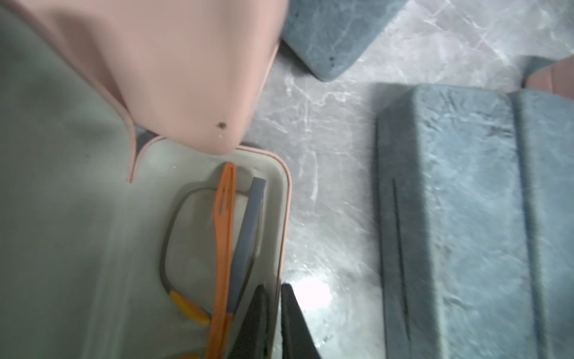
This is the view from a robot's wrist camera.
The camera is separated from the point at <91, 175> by 9 centimetres.
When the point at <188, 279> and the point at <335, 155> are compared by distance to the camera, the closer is the point at <188, 279>.
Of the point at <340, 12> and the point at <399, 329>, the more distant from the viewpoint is the point at <399, 329>.
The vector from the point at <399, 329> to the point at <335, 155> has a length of 9 centimetres.
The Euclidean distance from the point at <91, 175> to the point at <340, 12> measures 12 centimetres.
